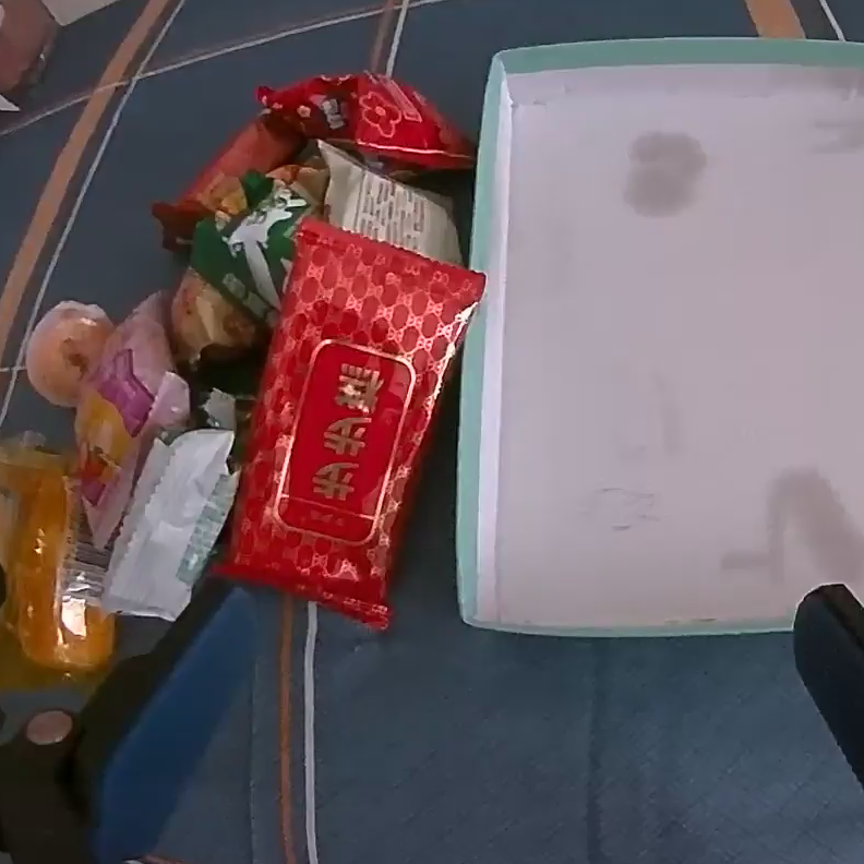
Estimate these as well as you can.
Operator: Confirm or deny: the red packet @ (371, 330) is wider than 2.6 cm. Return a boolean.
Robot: true
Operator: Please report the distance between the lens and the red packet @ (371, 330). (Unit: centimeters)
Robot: 19.7 cm
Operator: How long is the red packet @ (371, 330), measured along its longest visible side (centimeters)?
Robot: 11.3 cm
